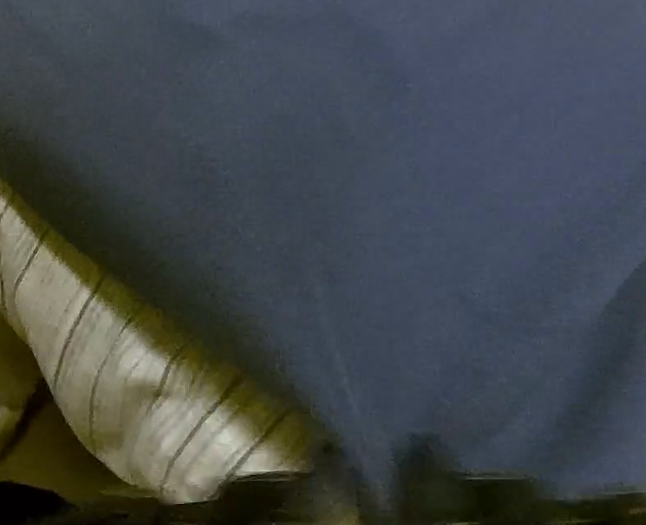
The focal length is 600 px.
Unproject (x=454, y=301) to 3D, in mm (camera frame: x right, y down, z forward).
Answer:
(36, 11, 167)

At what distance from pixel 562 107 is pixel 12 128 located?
0.180 metres

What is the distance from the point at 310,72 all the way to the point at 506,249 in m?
0.079

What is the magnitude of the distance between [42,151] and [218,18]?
68 mm

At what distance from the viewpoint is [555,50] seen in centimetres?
20.1

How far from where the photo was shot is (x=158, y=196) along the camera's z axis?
0.165 meters

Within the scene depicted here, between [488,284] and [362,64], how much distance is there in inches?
3.08

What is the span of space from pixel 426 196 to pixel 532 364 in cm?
5.7

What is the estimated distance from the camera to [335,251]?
16.6 centimetres

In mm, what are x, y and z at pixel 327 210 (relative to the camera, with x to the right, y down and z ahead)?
(1, -14, 169)

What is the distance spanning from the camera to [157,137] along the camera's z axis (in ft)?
0.554

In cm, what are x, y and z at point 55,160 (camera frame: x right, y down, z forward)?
(-8.0, -3.1, 16.8)

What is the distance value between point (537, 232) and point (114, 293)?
0.428 ft

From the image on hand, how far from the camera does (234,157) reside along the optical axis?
169mm

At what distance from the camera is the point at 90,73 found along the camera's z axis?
6.78 inches

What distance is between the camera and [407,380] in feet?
0.519

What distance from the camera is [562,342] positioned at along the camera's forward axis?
0.171m

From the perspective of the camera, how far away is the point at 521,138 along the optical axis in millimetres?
187
